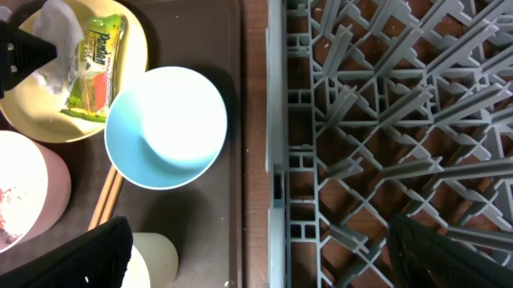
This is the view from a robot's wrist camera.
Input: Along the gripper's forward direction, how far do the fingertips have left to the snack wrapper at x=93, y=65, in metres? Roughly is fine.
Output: About 0.24 m.
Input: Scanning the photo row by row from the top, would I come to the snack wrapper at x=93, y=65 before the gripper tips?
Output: Yes.
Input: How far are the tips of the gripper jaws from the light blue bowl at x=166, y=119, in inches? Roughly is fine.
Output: About 9 in.
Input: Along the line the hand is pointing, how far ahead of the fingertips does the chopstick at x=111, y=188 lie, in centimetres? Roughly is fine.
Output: About 16 cm.
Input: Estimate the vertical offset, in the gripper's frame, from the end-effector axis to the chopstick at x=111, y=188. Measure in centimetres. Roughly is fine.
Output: 9 cm down.
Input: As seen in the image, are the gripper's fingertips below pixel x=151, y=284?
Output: No.
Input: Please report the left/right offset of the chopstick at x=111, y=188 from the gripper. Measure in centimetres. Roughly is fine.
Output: 15 cm left.
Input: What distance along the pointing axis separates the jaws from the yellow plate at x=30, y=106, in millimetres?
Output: About 224 mm.
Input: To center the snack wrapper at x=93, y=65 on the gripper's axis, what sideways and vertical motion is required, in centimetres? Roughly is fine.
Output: 19 cm left / 3 cm up.
